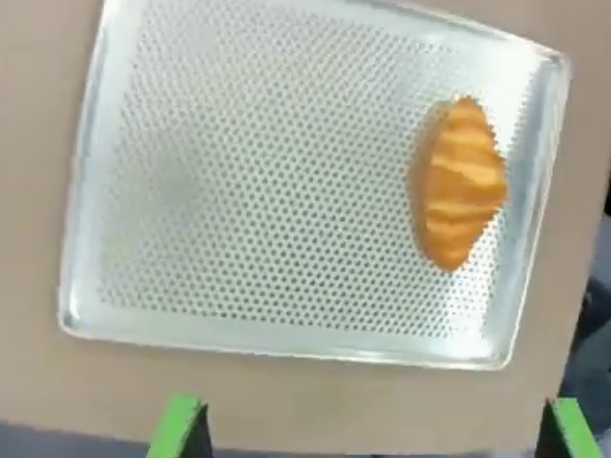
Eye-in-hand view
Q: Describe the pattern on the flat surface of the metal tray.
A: Rows of small round holes
Q: distance camera the spot at (239,282)
A: 47.3 centimetres
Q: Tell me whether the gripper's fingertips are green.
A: Yes, they're green.
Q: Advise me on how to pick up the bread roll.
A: Grip it gently across its narrow middle so it doesn't get squashed.
